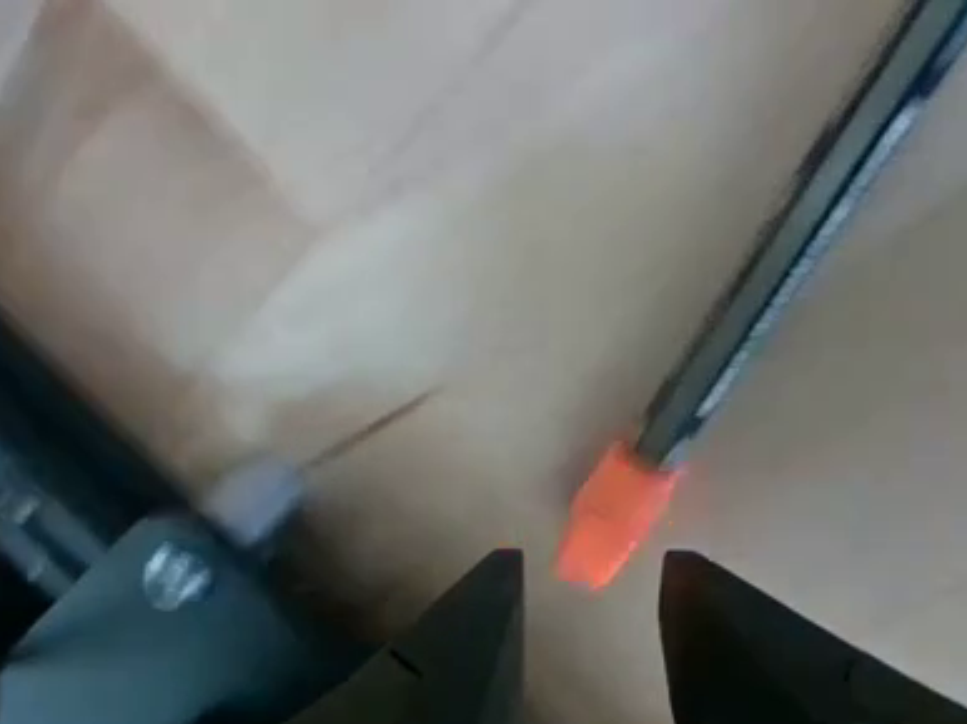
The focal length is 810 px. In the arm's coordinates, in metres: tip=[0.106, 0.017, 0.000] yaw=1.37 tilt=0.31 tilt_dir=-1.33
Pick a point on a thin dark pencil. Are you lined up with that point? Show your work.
Thin dark pencil: pixel (807, 239)
Spot straight below the gripper: (608, 549)
Gap right in the picture ≈ 0.021 m
Gap up in the picture ≈ 0.046 m
Picture right, in the arm's axes = (cos(yaw), sin(yaw)) = (cos(1.37), sin(1.37)) = (0.199, 0.980)
Picture up, in the arm's axes = (-sin(yaw), cos(yaw)) = (-0.980, 0.199)
Move = gap right × picture right + gap up × picture up = 0.021 × (0.199, 0.980) + 0.046 × (-0.980, 0.199) = (-0.041, 0.030) m
Target = tip + move = (0.106, 0.017) + (-0.041, 0.030) = (0.065, 0.047) m
Distance to move = √((-0.041)² + 0.030²) = 0.051 m
Lined up (within 0.02 m)? 0.051 ≥ 0.02, so no
